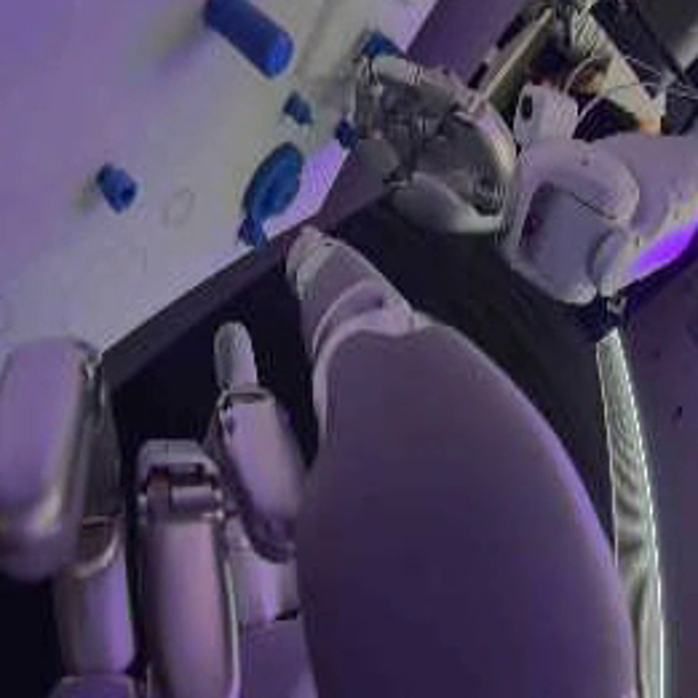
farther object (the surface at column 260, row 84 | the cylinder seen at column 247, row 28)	The surface at column 260, row 84.
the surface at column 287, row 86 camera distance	21.8 centimetres.
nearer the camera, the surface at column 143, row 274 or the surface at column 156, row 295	The surface at column 143, row 274.
